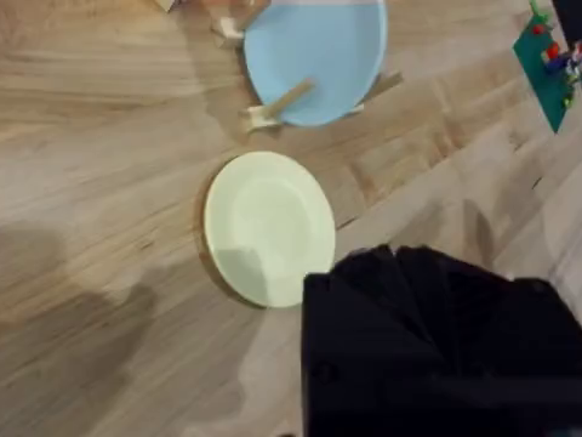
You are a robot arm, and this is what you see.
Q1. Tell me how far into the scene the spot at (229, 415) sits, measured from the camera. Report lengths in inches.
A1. 11.0 in from the camera.

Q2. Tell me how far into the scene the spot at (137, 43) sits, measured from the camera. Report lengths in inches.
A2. 11.5 in from the camera.

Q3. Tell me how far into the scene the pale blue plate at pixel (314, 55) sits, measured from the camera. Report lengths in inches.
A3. 11.7 in from the camera.

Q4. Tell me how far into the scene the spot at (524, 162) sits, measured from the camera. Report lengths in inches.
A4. 24.6 in from the camera.

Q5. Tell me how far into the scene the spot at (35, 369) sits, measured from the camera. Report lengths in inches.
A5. 8.6 in from the camera.

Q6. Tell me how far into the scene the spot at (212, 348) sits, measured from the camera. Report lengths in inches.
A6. 11.0 in from the camera.

